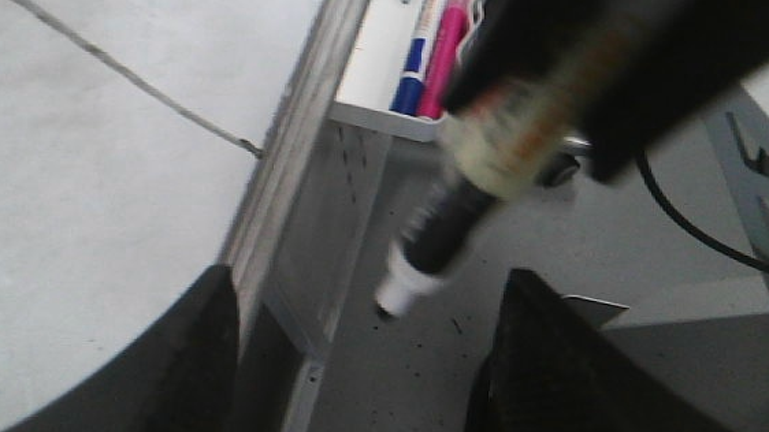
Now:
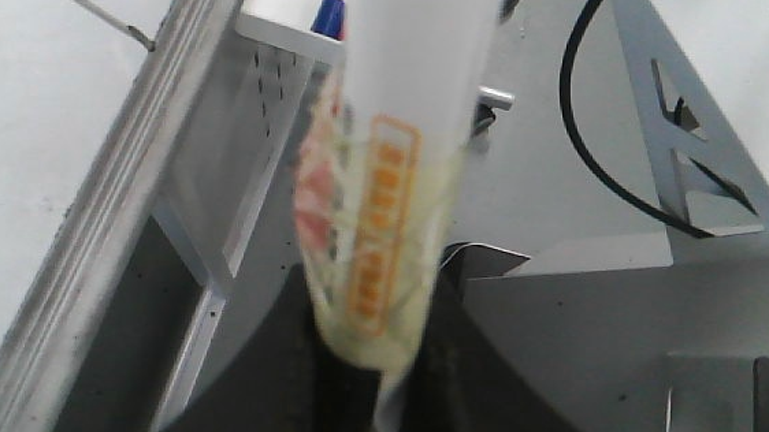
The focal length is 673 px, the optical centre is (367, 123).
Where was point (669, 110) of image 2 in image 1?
[751, 158]
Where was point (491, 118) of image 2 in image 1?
[575, 166]
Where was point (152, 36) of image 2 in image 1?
[259, 145]
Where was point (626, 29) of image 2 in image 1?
hidden
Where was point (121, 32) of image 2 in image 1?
[235, 145]
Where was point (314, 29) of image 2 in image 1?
[392, 108]
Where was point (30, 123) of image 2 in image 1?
[172, 230]
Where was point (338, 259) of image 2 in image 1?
moved
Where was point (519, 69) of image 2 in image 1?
hidden
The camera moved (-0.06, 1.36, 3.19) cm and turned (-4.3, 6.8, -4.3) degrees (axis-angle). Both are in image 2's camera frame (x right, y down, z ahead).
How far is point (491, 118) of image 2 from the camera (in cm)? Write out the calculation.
Same point in image 1: (575, 166)
Lens distortion: small
Corrected for the turn = (575, 166) rotated by (4.3, -6.8, 4.3) degrees = (488, 127)
Parallax in y = 127 - 118 = 9 px, too small to triangulate
Estimated depth ≈ 112.6 cm
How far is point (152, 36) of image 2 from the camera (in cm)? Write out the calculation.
Same point in image 1: (259, 145)
Lens distortion: small
Corrected for the turn = (259, 145) rotated by (4.3, -6.8, 4.3) degrees = (176, 83)
Parallax in y = 83 - 36 = 47 px
Pixels from centre = 83 - 123 = -40 px
Depth = (focal length * move down - pixels from centre * move ahead) / parallax = (673 * 1.36 - (-40) * 3.19) / 47 = (915.28 - (-127.6)) / 47 = 1042.88 / 47 = 22.2 cm
